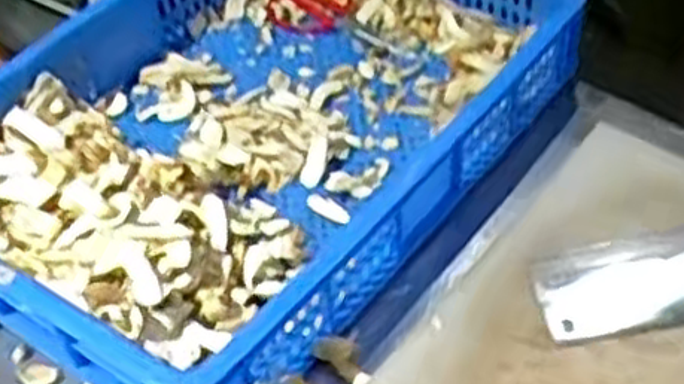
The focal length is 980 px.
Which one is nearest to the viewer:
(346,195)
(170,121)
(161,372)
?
(161,372)

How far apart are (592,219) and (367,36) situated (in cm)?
33.9

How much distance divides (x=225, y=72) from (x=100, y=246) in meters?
0.297

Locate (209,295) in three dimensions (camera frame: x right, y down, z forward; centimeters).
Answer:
(-10.6, 8.4, 80.8)

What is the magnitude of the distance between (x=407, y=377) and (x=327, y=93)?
34.9 cm

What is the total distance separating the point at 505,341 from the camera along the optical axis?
780 millimetres

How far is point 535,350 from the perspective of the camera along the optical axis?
0.771 meters

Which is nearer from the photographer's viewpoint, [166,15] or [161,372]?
[161,372]

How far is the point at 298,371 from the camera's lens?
31.47 inches

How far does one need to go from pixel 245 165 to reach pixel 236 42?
0.702 feet

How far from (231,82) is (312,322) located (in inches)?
13.25

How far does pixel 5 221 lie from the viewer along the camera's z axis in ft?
2.930

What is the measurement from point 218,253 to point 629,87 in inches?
48.73

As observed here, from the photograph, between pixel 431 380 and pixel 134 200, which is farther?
pixel 134 200

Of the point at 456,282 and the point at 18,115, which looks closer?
the point at 456,282

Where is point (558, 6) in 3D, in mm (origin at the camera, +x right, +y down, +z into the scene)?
(219, -189, 983)

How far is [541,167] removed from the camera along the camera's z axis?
37.42 inches

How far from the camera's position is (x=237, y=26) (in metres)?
1.132

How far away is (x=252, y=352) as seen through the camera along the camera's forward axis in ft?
2.503

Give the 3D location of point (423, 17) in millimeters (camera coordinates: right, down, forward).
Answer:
(89, -189, 1060)

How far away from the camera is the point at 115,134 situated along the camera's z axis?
0.989 meters

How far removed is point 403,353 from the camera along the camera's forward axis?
786mm

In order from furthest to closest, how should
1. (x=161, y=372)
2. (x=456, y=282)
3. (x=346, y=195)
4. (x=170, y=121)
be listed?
(x=170, y=121) → (x=346, y=195) → (x=456, y=282) → (x=161, y=372)
